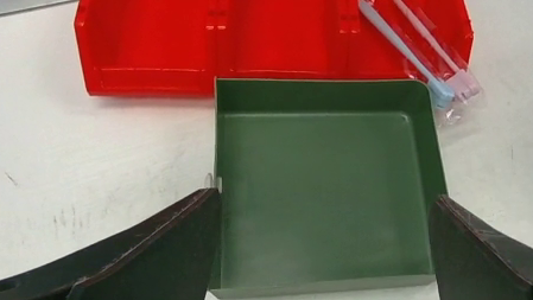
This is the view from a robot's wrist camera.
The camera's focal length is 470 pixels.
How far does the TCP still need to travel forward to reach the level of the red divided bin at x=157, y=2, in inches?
About 14.2 in

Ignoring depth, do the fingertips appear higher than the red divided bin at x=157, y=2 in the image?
No

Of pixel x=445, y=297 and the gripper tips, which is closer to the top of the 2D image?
The gripper tips

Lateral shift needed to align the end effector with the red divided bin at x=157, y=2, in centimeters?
Left 19.8 cm

